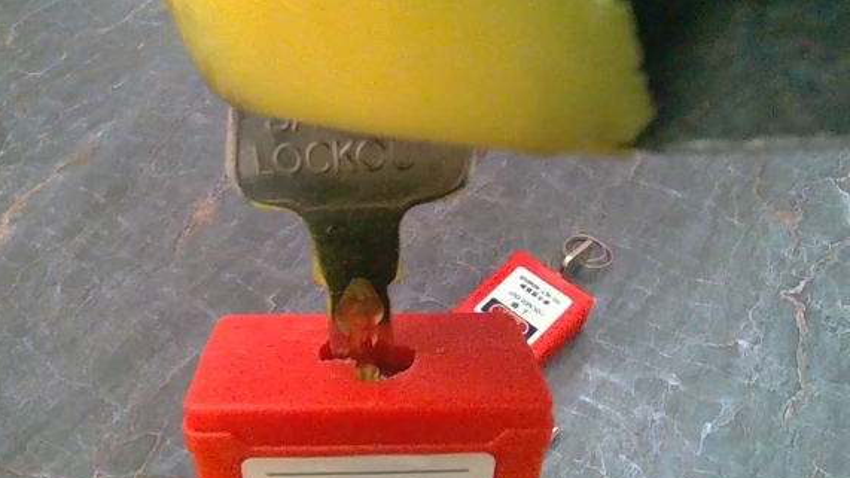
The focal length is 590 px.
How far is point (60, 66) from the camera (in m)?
0.40
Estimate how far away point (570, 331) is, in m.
0.23
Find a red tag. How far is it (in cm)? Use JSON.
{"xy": [547, 307], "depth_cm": 23.2}
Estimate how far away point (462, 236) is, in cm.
28.3
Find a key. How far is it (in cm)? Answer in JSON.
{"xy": [352, 185], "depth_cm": 6.0}
